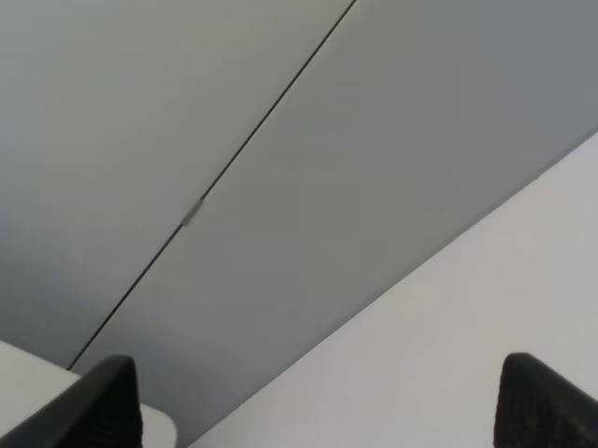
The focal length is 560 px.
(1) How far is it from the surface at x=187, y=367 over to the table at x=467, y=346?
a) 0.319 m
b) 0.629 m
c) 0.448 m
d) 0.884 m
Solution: c)
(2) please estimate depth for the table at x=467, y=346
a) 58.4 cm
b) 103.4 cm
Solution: a)
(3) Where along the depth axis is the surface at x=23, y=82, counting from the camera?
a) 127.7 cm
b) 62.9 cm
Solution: b)
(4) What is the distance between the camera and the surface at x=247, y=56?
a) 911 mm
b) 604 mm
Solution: b)
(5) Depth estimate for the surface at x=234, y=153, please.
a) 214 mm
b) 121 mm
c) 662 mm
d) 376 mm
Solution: c)
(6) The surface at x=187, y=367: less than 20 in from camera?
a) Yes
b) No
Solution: b)
